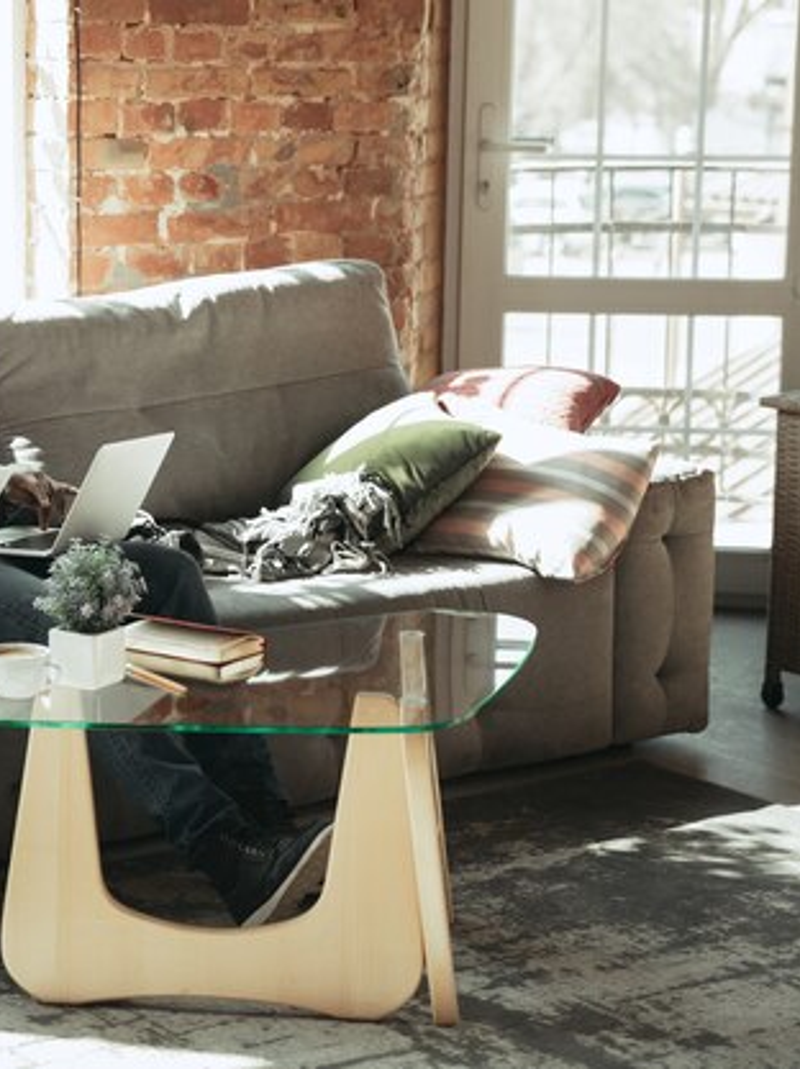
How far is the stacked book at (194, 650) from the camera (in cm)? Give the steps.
Endpoints: (124, 641), (263, 662)
True size ≈ 20.4 cm
Size in pixels = √((263 - 124)² + (662 - 641)²) = 141 px
Focal length ≈ 2290 px
Distance from the camera = focal length × true size / size in pixels = 2290 × 20.4 / 141 = 331.3 cm
